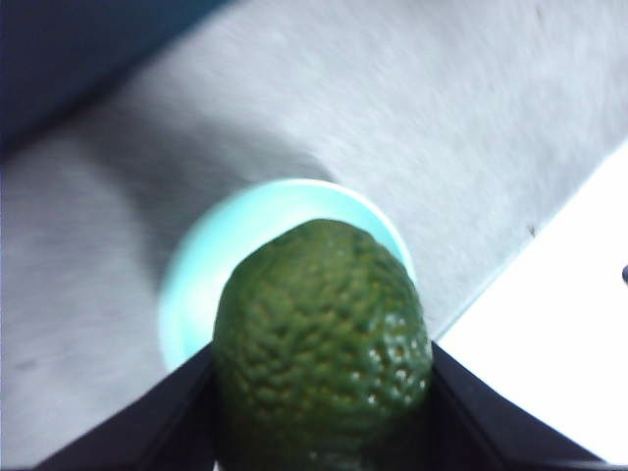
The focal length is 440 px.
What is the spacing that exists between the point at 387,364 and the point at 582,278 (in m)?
0.309

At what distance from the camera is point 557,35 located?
0.331m

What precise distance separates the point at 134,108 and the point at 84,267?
0.087 meters

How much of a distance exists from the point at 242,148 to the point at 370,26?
0.115 metres

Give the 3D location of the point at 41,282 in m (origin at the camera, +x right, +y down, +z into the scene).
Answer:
(-0.138, 0.023, 0.221)

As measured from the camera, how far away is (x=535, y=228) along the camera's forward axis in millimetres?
323

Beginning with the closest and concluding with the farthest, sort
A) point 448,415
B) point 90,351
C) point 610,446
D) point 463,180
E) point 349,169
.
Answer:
point 448,415
point 90,351
point 349,169
point 463,180
point 610,446

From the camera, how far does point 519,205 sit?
31.8 centimetres

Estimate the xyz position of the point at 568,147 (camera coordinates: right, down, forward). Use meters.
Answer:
(0.184, -0.066, 0.333)

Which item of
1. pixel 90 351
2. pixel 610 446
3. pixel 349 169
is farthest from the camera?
pixel 610 446

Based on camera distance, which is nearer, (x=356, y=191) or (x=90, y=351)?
(x=90, y=351)

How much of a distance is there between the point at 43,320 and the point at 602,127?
1.299 ft

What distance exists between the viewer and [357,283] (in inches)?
3.83

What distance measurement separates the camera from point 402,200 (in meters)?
0.288

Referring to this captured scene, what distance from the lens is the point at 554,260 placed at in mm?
330

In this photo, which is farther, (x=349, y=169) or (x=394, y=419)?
(x=349, y=169)

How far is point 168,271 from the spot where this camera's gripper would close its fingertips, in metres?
0.145

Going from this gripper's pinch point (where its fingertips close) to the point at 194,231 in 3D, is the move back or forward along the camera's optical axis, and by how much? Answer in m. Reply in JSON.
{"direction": "forward", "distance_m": 0.122}

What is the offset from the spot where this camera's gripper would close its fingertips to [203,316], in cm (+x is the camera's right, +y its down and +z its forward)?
(-6.5, 1.4, 12.0)

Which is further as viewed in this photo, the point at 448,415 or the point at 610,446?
the point at 610,446

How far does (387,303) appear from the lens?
0.315 feet

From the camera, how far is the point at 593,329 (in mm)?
342

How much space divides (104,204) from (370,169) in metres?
0.153

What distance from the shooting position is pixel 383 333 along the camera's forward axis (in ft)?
0.303

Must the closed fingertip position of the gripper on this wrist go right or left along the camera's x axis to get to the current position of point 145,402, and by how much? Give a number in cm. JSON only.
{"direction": "left", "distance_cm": 3.4}

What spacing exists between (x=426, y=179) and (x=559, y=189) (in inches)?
4.44

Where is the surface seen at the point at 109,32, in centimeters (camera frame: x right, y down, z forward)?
(-10.9, -10.5, 23.1)
